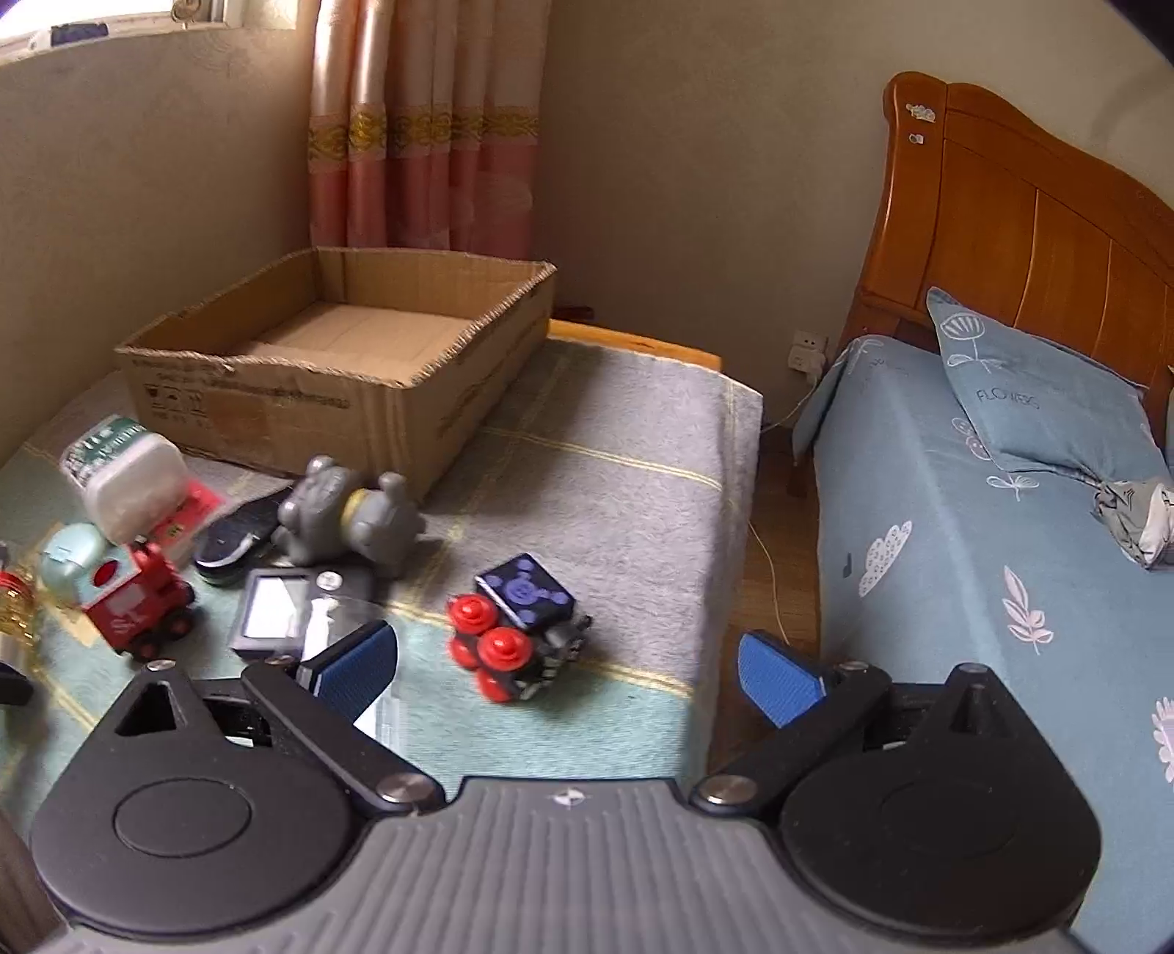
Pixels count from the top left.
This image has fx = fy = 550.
the black-and-red toy car near [515, 630] how wide
Reply in plain English. It measures about 0.054 meters.
How far does the black-and-red toy car near [515, 630] lie from the point of view of this shot? Reply in plain English. I'd say 0.211 meters.
